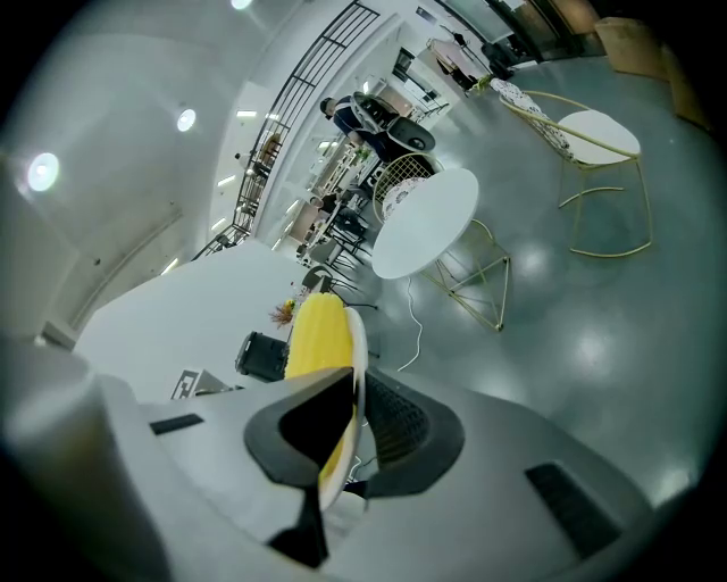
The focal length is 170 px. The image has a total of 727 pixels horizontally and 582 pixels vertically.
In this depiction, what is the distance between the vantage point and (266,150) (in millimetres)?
3909

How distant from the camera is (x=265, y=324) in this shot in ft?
8.612

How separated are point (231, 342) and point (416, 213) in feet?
9.435

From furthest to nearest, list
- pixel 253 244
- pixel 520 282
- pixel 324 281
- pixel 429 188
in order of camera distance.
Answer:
pixel 253 244
pixel 324 281
pixel 520 282
pixel 429 188

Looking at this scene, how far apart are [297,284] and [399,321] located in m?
0.940

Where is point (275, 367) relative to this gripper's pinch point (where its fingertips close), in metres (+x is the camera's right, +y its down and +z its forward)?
(-1.111, 0.988, 1.856)

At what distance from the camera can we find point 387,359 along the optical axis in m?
1.317

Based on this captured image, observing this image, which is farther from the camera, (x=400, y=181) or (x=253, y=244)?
(x=253, y=244)

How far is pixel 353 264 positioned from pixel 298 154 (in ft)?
12.371

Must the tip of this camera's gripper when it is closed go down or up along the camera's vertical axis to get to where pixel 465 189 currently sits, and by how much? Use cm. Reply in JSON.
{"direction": "up", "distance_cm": 34.6}

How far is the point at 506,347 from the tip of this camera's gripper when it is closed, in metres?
0.922

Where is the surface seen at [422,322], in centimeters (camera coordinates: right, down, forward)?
(43.7, 25.7, 120.4)

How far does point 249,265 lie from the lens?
320.1cm

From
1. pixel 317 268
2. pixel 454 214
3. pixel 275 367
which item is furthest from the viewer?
pixel 317 268

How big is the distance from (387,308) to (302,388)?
1610mm

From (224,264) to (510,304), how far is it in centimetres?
412.6

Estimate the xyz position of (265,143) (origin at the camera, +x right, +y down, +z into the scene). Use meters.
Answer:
(-2.830, -4.187, 3.746)

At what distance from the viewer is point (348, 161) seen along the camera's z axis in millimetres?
4049

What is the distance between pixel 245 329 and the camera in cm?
239.4

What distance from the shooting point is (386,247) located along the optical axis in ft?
2.319

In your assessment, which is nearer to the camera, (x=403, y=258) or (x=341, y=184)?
(x=403, y=258)

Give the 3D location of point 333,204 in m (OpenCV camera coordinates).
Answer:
(-0.622, -1.796, 3.476)

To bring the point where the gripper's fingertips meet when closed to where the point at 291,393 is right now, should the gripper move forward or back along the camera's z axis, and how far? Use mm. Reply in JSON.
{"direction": "back", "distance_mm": 42}

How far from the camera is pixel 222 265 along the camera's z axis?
2.805m

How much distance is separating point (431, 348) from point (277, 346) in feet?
6.614

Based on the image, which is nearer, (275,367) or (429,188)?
(429,188)

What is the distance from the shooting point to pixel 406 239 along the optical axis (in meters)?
0.610
